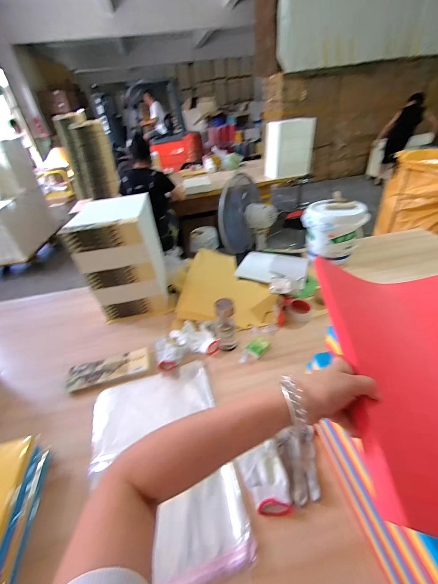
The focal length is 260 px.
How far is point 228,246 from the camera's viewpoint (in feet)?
4.56

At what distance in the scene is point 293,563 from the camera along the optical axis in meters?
0.48

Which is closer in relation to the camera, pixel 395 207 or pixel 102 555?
pixel 102 555

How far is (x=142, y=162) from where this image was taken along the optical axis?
1933mm

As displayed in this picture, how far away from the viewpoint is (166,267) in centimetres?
133.0

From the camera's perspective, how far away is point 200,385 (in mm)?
808

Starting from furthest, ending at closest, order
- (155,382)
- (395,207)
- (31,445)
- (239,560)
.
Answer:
(395,207) > (155,382) > (31,445) > (239,560)

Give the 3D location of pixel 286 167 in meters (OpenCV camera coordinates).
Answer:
(0.654, -1.199, 2.481)

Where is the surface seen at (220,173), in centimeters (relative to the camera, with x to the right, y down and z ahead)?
(1.6, -115.5, 250.1)

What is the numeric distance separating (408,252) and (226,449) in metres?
1.40

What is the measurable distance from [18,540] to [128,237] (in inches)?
31.46

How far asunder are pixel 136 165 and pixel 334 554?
7.168 ft

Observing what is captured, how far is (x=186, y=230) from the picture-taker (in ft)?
8.50

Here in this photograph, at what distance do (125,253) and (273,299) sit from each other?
61.5 centimetres

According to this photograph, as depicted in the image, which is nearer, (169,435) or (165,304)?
(169,435)

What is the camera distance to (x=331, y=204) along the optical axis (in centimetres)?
121.0

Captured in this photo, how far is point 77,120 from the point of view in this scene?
219.4 centimetres

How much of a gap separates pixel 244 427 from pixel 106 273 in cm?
87.9

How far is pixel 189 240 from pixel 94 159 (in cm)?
104.7

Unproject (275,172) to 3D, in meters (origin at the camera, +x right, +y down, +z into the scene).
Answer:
(0.549, -1.161, 2.491)

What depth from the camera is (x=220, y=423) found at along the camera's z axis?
0.901ft

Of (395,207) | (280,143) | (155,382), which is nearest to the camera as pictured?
(155,382)

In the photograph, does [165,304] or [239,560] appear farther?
[165,304]
